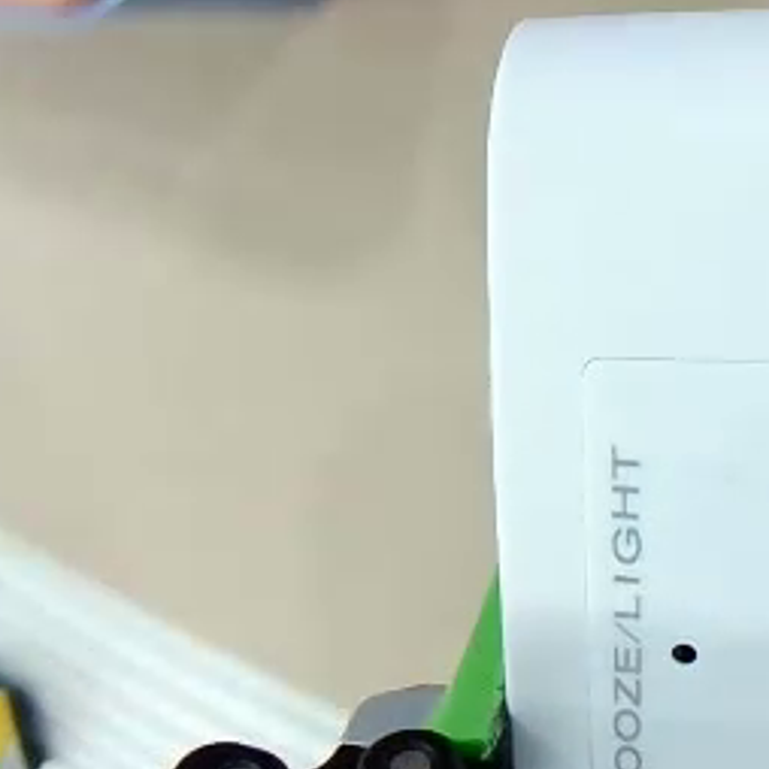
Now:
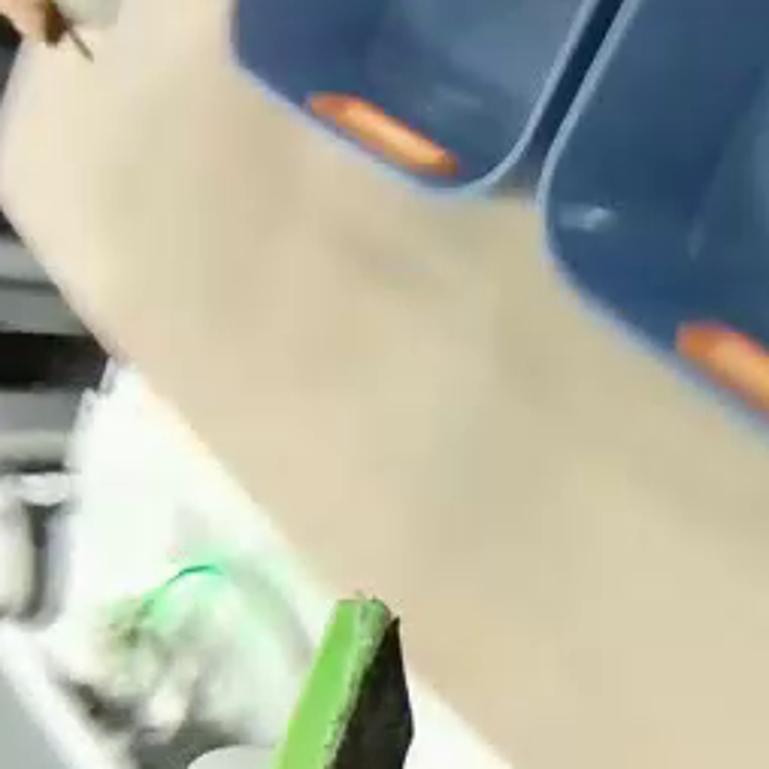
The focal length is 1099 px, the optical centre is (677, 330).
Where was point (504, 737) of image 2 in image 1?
out of view
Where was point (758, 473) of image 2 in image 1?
[81, 107]
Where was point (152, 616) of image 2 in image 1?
out of view
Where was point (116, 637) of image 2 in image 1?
out of view
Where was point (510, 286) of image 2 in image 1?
out of view
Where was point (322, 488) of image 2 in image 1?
out of view
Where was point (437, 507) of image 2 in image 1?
out of view
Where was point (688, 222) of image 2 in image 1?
out of view
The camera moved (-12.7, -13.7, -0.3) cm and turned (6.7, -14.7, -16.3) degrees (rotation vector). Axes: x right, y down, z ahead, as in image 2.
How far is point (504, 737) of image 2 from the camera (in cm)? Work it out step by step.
Same point in image 1: out of view, so can't triangulate
Estimated depth ≈ 47.4 cm
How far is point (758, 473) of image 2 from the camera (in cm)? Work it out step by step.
Same point in image 1: (81, 107)
Lens distortion: too large to triangulate
Estimated depth ≈ 41.5 cm
